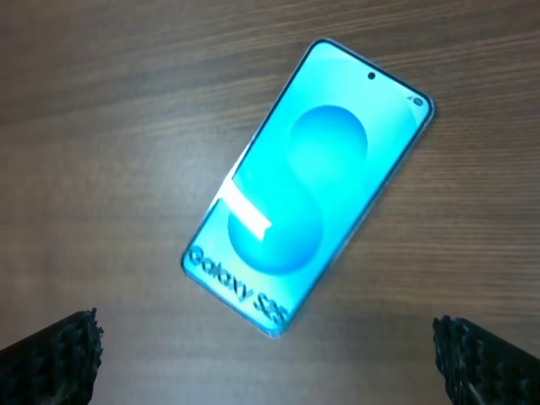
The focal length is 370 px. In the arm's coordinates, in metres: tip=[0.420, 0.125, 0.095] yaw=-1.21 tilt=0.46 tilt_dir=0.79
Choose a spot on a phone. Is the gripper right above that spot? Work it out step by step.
Phone: pixel (349, 117)
Where the gripper would land: (313, 261)
Offset right in the picture ≈ 0.017 m
Offset up in the picture ≈ 0.075 m
Picture right, in the arm's axes = (cos(yaw), sin(yaw)) = (cos(-1.21), sin(-1.21)) = (0.353, -0.936)
Picture up, in the arm's axes = (-sin(yaw), cos(yaw)) = (0.936, 0.353)
Move = offset right * picture right + offset up * picture up = 0.017 * (0.353, -0.936) + 0.075 * (0.936, 0.353) = (0.076, 0.011) m
Goal = tip + move = (0.420, 0.125) + (0.076, 0.011) = (0.496, 0.136) m
Distance to move = sqrt(0.076^2 + 0.011^2) = 0.077 m
Lined up (within 0.02 m)? 0.077 >= 0.02, so no
